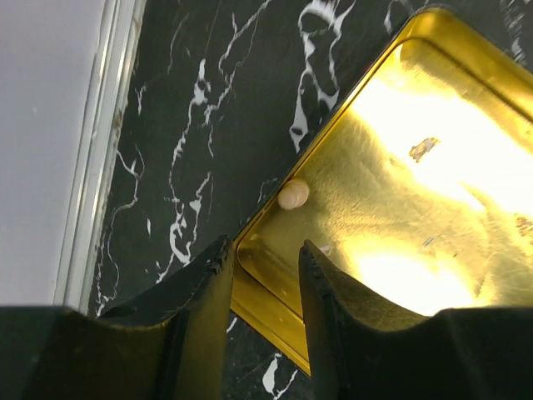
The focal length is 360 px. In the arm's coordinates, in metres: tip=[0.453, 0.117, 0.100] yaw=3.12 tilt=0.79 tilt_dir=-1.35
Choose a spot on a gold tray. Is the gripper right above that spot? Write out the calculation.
Gold tray: at (466, 177)
Going straight down, the gripper lands at: (294, 218)
Error right in the picture ≈ 0.095 m
Error up in the picture ≈ 0.027 m
Picture right, in the arm's axes = (cos(yaw), sin(yaw)) = (cos(3.12), sin(3.12)) = (-1.000, 0.022)
Picture up, in the arm's axes = (-sin(yaw), cos(yaw)) = (-0.022, -1.000)
Move = error right × picture right + error up × picture up = 0.095 × (-1.000, 0.022) + 0.027 × (-0.022, -1.000) = (-0.096, -0.025) m
Goal = tip + move = (0.453, 0.117) + (-0.096, -0.025) = (0.357, 0.092) m
Length of the move = √((-0.096)² + (-0.025)²) = 0.099 m
Lined up (within 0.02 m)? 0.099 ≥ 0.02, so no
